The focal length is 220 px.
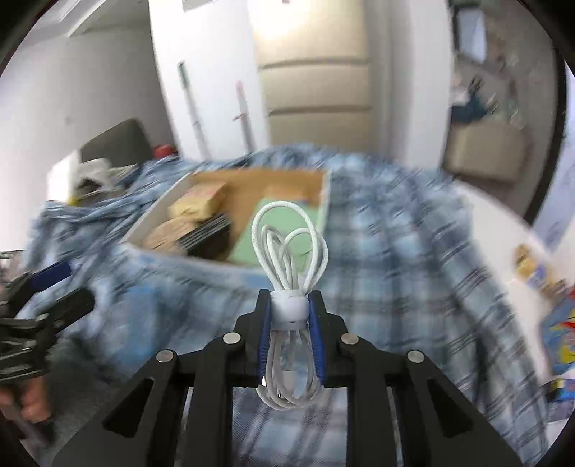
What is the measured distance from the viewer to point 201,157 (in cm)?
172.3

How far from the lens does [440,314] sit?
0.169m

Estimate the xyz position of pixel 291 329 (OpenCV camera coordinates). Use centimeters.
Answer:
(0.2, 4.5, 10.6)

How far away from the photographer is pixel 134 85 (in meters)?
1.905

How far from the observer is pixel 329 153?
1.239 ft

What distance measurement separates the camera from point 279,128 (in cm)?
103.3

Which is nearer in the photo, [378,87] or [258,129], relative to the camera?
[378,87]

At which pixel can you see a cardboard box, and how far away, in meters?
(325, 200), 0.250 meters

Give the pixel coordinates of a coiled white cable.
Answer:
(289, 287)

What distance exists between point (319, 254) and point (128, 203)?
14.93 inches

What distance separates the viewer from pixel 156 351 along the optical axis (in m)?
0.163

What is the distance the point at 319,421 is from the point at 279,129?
3.795 feet

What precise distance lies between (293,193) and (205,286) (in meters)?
0.168

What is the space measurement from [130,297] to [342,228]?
26.4cm

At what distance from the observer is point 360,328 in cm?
17.6

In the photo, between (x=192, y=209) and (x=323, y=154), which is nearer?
(x=192, y=209)

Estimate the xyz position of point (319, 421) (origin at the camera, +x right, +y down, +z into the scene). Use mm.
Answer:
(24, 135, 121)

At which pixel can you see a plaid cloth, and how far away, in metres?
(413, 258), 0.220 metres

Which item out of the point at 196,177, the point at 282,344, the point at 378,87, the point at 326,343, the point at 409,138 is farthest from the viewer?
the point at 378,87

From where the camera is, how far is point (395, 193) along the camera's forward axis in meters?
0.292
